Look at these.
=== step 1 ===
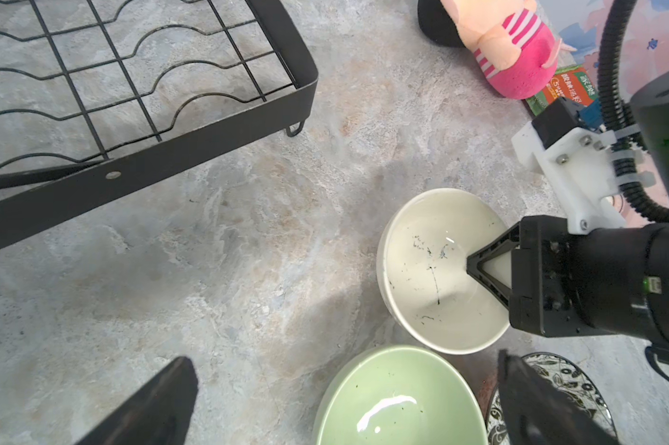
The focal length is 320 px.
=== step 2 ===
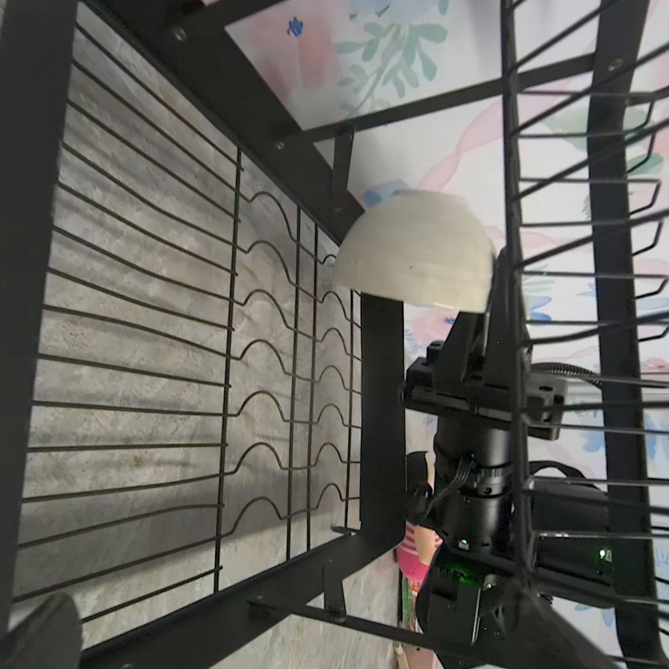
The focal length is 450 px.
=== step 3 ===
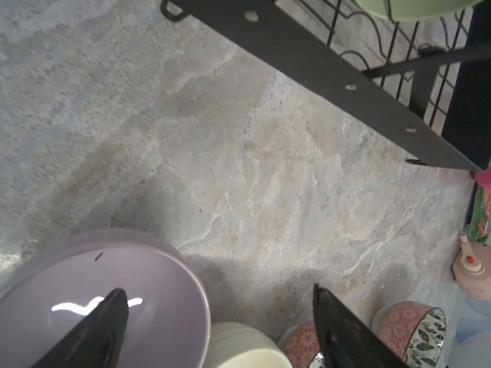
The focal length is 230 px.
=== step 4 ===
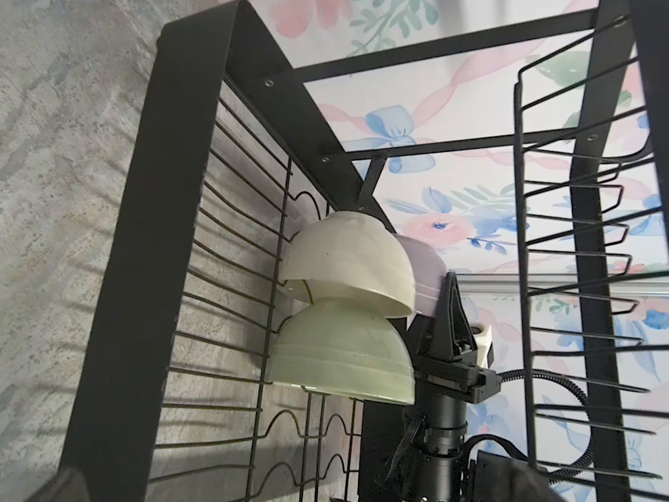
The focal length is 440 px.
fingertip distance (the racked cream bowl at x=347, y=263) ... 21.3 centimeters
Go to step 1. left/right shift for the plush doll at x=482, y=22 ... 14.0 centimeters right
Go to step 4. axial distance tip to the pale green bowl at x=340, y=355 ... 16.0 centimeters
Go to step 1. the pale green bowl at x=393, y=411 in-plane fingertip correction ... 3.4 centimeters right / 16.7 centimeters down
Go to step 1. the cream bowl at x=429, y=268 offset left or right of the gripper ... 7.3 centimeters right
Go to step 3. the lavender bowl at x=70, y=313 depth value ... 15.9 centimeters
